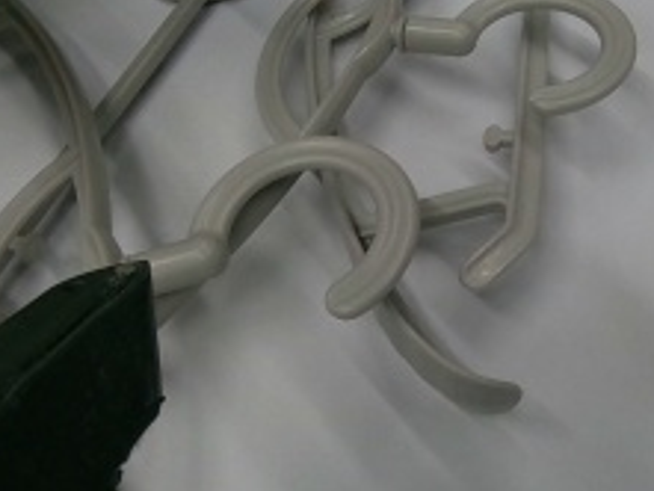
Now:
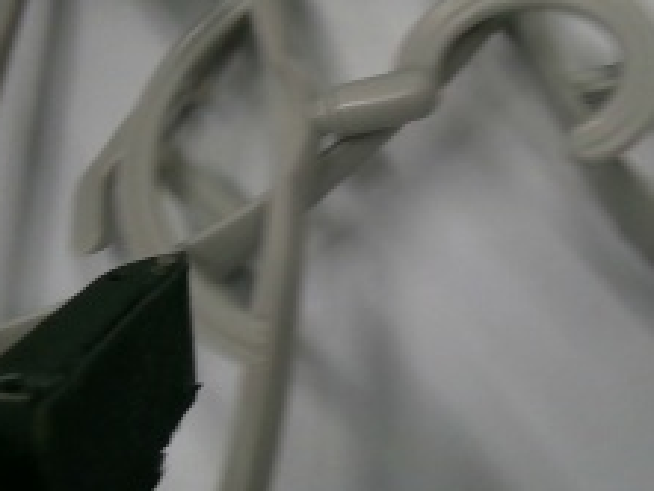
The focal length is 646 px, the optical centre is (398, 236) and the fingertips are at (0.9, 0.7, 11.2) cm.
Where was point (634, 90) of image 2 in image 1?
[383, 247]
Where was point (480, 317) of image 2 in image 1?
[282, 447]
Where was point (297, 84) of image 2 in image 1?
[104, 251]
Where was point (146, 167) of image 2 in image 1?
out of view
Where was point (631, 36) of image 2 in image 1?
[390, 193]
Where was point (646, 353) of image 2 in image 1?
[429, 472]
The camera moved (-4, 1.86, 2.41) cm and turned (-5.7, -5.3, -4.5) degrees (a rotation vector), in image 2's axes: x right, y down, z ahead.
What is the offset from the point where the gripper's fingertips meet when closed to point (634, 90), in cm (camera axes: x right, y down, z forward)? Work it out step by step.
In image 1: (383, 247)
Lens distortion: small
Without the rotation = (383, 247) rotated by (5.7, 5.3, 4.5) degrees = (445, 184)
Disparity in x = 445 - 634 = -189 px
Pixels from centre = 445 - 398 = 47 px
Depth = (focal length × move right - pixels from centre × move ahead) / disparity = (646 × (-4) - 47 × 2.41) / (-189) = (-2584 - 113.27) / (-189) = -2697.27 / (-189) = 14.3 cm
Right of the camera = (x - centre x) × depth / focal length = (634 - 398) × 14.3 / 646 = 5.2 cm
Down from the camera = (y - centre y) × depth / focal length = (90 - 236) × 14.3 / 646 = -3.2 cm
From the fingertips = (right, down, depth) - fingertips = (5.2, -3.2, 14.3) - (0.9, 0.7, 11.2) = (4.3, -3.9, 3.1) cm
Would the fingertips close on that exact spot? no
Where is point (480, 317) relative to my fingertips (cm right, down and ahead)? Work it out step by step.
In image 1: (282, 447)
Lens distortion: small
Without the rotation = (282, 447) rotated by (5.7, 5.3, 4.5) degrees = (332, 369)
Disparity in x = 332 - 480 = -148 px
Pixels from centre = 332 - 398 = -66 px
Depth = (focal length × move right - pixels from centre × move ahead) / disparity = (646 × (-4) - (-66) × 2.41) / (-148) = (-2584 - (-159.06)) / (-148) = -2424.94 / (-148) = 16.4 cm
Right of the camera = (x - centre x) × depth / focal length = (480 - 398) × 16.4 / 646 = 2.1 cm
Down from the camera = (y - centre y) × depth / focal length = (317 - 236) × 16.4 / 646 = 2.1 cm
From the fingertips = (right, down, depth) - fingertips = (2.1, 2.1, 16.4) - (0.9, 0.7, 11.2) = (1.2, 1.4, 5.2) cm
Would the fingertips close on that exact spot? no
